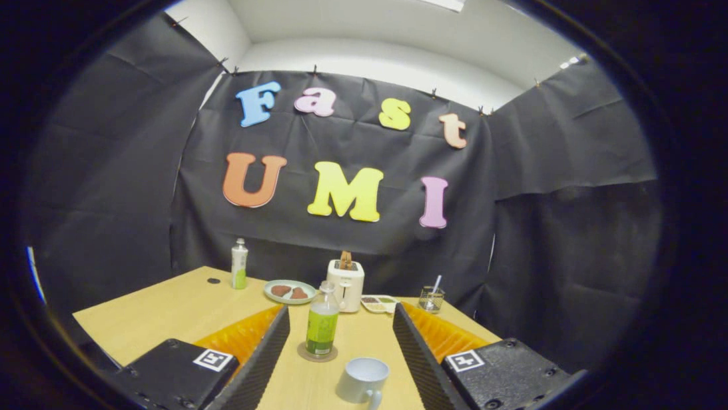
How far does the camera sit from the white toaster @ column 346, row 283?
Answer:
I'd say 64.0cm.
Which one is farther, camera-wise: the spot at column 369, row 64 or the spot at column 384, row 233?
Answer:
The farther one is the spot at column 369, row 64.
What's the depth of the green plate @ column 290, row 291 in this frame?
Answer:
Somewhere near 70.4cm.
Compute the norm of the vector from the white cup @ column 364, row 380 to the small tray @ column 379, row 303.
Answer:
Close to 53.8cm.
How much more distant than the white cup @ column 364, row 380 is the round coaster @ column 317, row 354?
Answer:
The round coaster @ column 317, row 354 is 13.4cm farther back.
